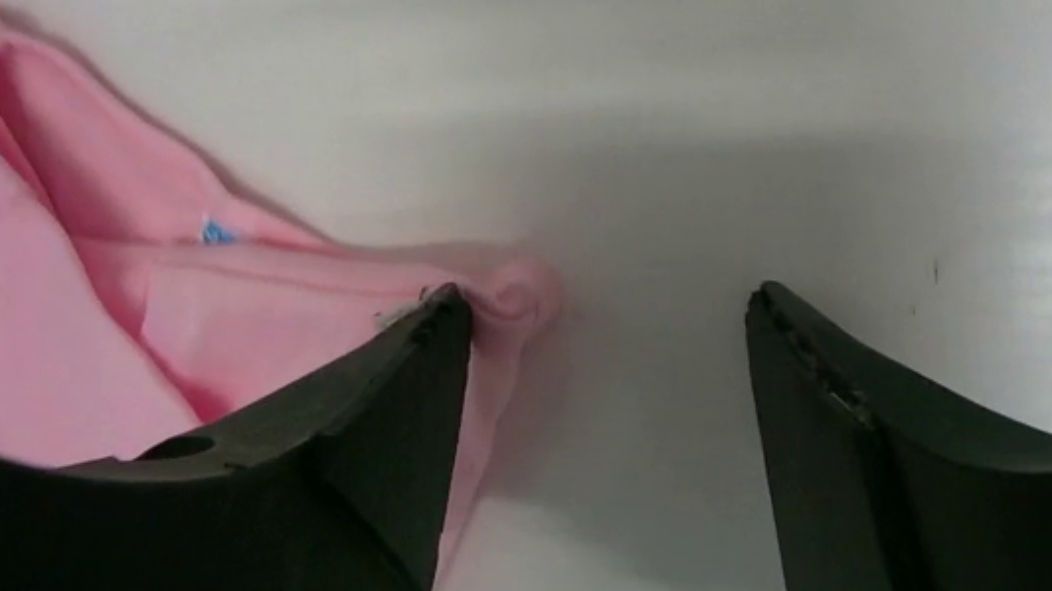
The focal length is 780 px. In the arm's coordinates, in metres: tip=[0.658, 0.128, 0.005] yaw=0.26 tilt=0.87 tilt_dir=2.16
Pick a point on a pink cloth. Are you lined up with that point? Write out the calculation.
Pink cloth: pixel (125, 331)
Spot straight below the gripper: (626, 293)
Gap right in the image ≈ -0.122 m
Gap up in the image ≈ -0.012 m
Image right, in the arm's axes = (cos(yaw), sin(yaw)) = (cos(0.26), sin(0.26)) = (0.966, 0.257)
Image up, in the arm's axes = (-sin(yaw), cos(yaw)) = (-0.257, 0.966)
Move = gap right * image right + gap up * image up = -0.122 * (0.966, 0.257) + (-0.012) * (-0.257, 0.966) = (-0.115, -0.043) m
New position = tip + move = (0.658, 0.128) + (-0.115, -0.043) = (0.543, 0.085) m
Distance to move = sqrt((-0.115)^2 + (-0.043)^2) = 0.123 m
Lined up (within 0.02 m)? 0.123 >= 0.02, so no
